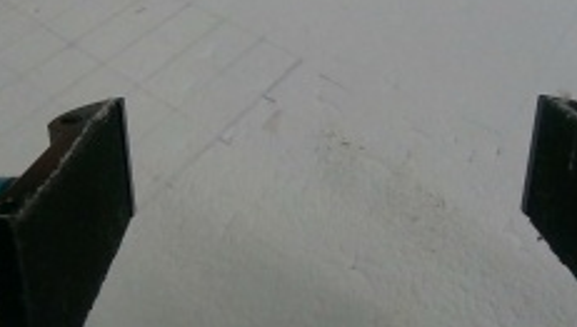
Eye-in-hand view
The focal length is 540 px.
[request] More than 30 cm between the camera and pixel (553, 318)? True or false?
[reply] False.
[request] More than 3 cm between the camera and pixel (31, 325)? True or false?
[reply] True.
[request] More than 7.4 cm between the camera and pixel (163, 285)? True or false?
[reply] True.
